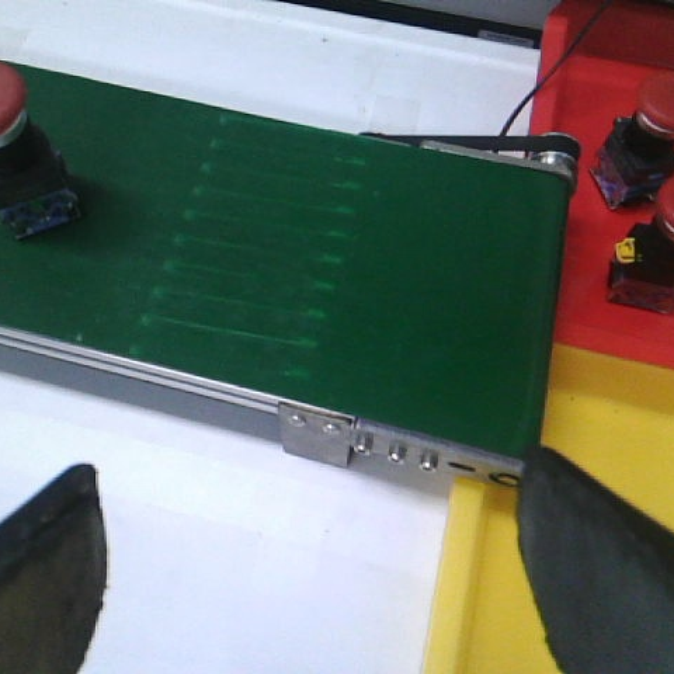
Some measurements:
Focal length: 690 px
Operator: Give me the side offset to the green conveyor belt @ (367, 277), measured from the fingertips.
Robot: 1.0 inches right, more or less.
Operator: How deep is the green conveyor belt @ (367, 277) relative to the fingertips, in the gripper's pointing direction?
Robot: 8.4 inches.
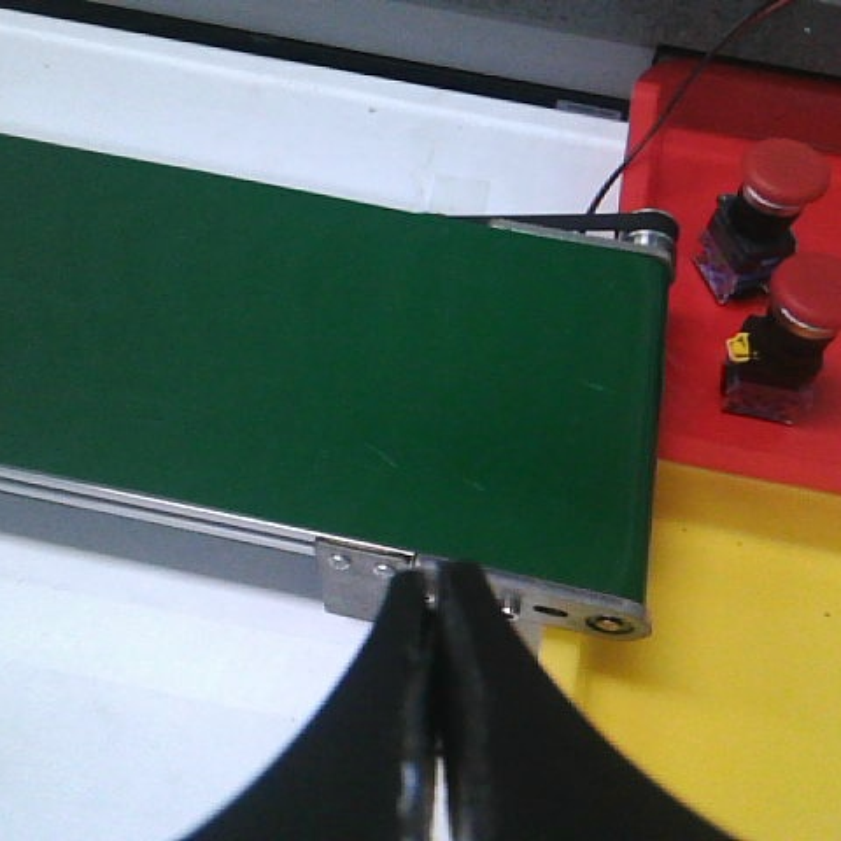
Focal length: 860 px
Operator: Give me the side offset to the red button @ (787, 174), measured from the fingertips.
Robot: 5.9 inches right, more or less.
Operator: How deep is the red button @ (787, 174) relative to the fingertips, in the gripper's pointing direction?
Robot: 11.4 inches.
